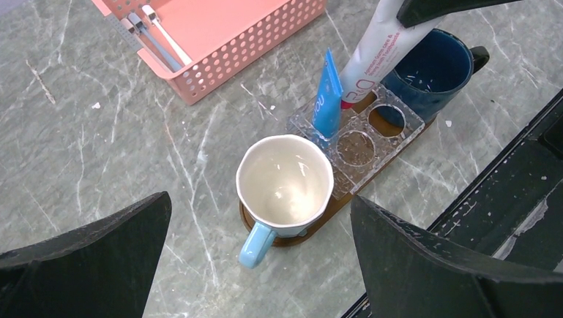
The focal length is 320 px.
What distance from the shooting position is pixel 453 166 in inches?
16.46

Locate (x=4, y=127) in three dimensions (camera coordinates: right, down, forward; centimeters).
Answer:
(-40.5, -4.6, 44.4)

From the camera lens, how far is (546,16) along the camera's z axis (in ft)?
1.675

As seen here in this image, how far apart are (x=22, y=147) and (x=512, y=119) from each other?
27.06 inches

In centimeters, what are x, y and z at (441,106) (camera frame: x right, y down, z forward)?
(17.7, -5.8, 35.3)

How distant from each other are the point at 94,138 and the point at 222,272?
0.263 metres

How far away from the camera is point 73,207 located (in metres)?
0.400

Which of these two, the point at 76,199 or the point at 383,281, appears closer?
the point at 383,281

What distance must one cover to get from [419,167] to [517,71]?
22.4 centimetres

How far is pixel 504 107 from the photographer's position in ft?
1.477

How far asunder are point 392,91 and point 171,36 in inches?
13.80

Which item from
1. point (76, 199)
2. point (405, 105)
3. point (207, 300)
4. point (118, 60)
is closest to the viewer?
point (405, 105)

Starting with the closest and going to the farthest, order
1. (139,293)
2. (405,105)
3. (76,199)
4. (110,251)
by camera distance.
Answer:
(110,251)
(139,293)
(405,105)
(76,199)

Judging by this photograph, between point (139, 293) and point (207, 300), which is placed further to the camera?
point (207, 300)

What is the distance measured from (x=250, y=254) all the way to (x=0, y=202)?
1.240 feet

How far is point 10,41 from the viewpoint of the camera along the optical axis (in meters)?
0.502

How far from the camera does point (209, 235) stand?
0.387 m

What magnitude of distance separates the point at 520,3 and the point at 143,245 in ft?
2.168

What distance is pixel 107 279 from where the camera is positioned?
91 mm

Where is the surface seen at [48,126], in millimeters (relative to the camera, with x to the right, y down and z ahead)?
(-337, -47, 444)

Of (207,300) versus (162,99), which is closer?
(207,300)

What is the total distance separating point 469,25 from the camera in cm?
50.5

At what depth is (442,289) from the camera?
0.069 metres
